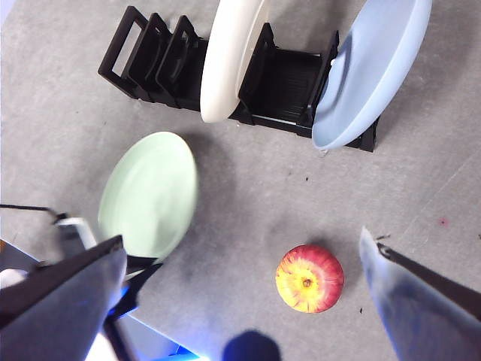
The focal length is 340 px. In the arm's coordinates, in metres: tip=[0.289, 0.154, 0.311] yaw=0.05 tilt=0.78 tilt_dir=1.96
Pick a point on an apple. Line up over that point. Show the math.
Apple: pixel (310, 276)
Going straight down, the gripper lands at: (315, 281)
Error right in the image ≈ -0.006 m
Error up in the image ≈ 0.005 m
Image right, in the arm's axes = (cos(yaw), sin(yaw)) = (cos(0.05), sin(0.05)) = (0.999, 0.050)
Image up, in the arm's axes = (-sin(yaw), cos(yaw)) = (-0.050, 0.999)
Move = error right × image right + error up × image up = -0.006 × (0.999, 0.050) + 0.005 × (-0.050, 0.999) = (-0.006, 0.005) m
Goal = tip + move = (0.289, 0.154) + (-0.006, 0.005) = (0.283, 0.159) m
Distance to move = √((-0.006)² + 0.005²) = 0.008 m
Lined up already (within 0.02 m)? 0.008 < 0.02, so yes
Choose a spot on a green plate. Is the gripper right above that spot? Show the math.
Green plate: pixel (149, 198)
Going straight down, the gripper lands at: (315, 281)
Error right in the image ≈ -0.245 m
Error up in the image ≈ 0.122 m
Image right, in the arm's axes = (cos(yaw), sin(yaw)) = (cos(0.05), sin(0.05)) = (0.999, 0.050)
Image up, in the arm's axes = (-sin(yaw), cos(yaw)) = (-0.050, 0.999)
Move = error right × image right + error up × image up = -0.245 × (0.999, 0.050) + 0.122 × (-0.050, 0.999) = (-0.251, 0.110) m
Goal = tip + move = (0.289, 0.154) + (-0.251, 0.110) = (0.038, 0.264) m
Distance to move = √((-0.251)² + 0.110²) = 0.274 m
Lined up (within 0.02 m)? 0.274 ≥ 0.02, so no
